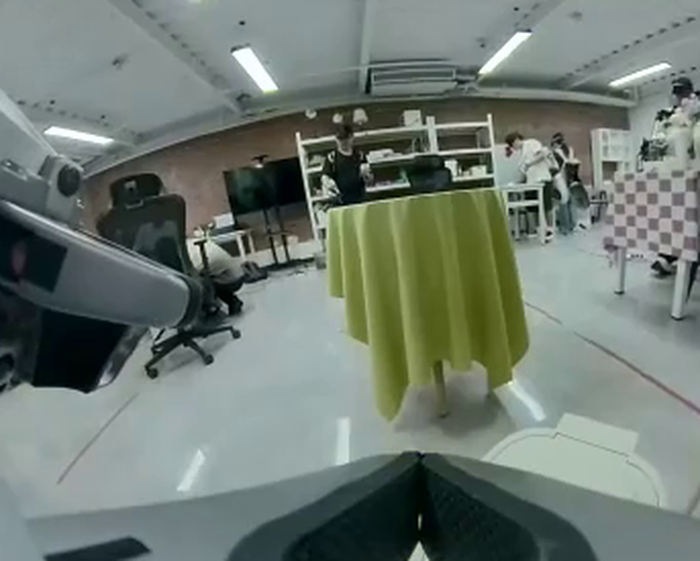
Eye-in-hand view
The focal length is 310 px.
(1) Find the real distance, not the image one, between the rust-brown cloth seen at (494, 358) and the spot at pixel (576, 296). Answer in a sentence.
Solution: The camera can't see the rust-brown cloth from here.
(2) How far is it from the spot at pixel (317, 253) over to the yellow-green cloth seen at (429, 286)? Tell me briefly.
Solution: Looks like 14.5 ft.
